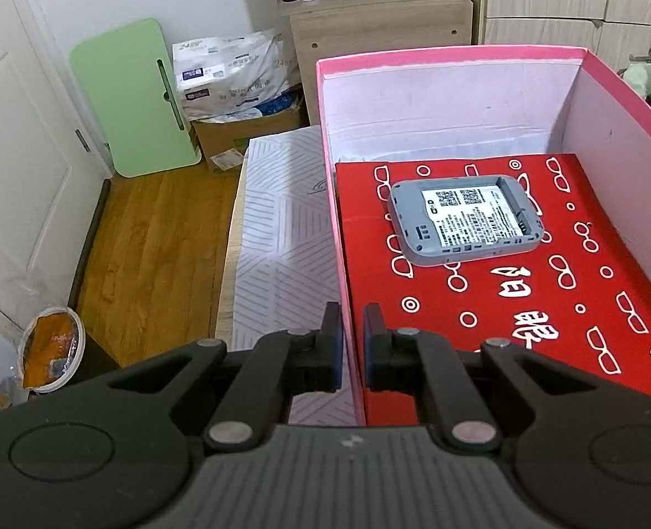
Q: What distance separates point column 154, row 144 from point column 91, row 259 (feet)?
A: 1.7
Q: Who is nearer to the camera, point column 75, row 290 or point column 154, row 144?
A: point column 75, row 290
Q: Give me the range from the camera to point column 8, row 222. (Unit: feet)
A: 3.1
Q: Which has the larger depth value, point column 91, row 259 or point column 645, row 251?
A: point column 91, row 259
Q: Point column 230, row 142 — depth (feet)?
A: 4.4
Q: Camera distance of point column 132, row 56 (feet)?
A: 3.9
